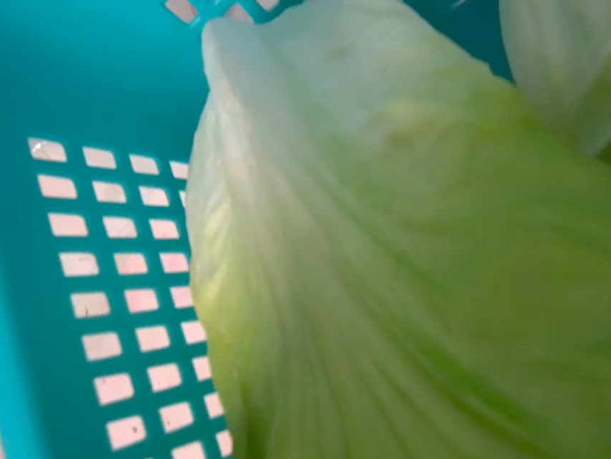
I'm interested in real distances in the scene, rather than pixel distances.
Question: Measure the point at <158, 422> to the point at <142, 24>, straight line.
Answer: Approx. 102 millimetres.

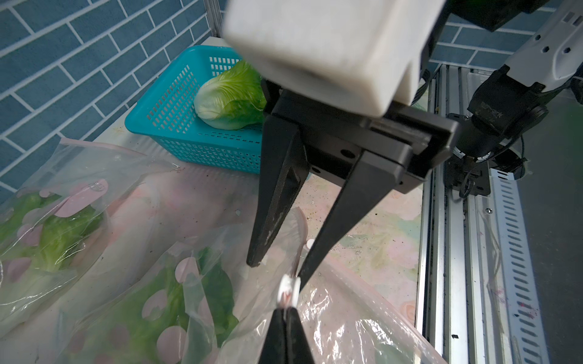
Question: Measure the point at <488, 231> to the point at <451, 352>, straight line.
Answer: Approx. 198 millimetres.

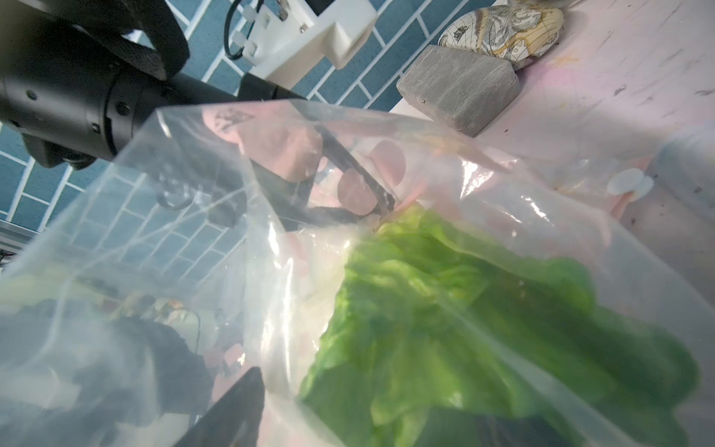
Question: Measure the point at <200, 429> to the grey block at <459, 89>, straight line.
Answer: Approx. 301 millimetres.

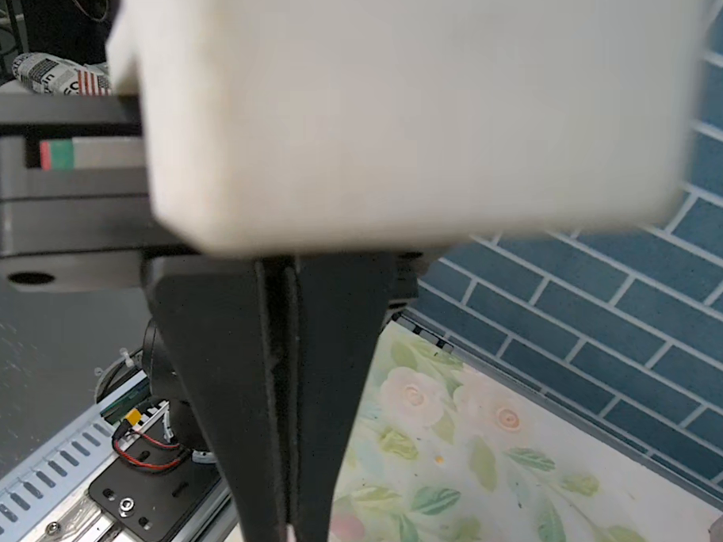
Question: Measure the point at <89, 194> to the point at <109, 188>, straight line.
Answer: Approx. 3 millimetres.

